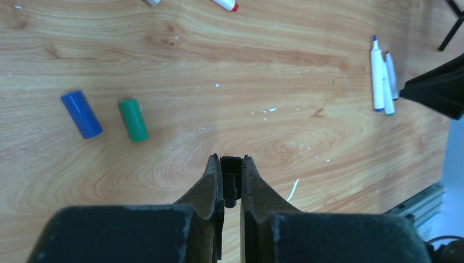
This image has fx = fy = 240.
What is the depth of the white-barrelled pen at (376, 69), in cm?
34.4
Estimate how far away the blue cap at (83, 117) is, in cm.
14.7
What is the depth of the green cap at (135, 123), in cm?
17.3
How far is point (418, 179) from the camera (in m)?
0.519
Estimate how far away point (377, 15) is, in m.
0.329
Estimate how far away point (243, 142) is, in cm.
23.6
